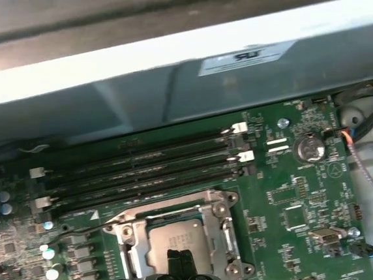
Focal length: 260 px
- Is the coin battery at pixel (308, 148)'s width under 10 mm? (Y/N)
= N
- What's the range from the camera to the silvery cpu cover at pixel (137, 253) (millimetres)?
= 184
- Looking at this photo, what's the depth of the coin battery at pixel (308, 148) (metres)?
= 0.192
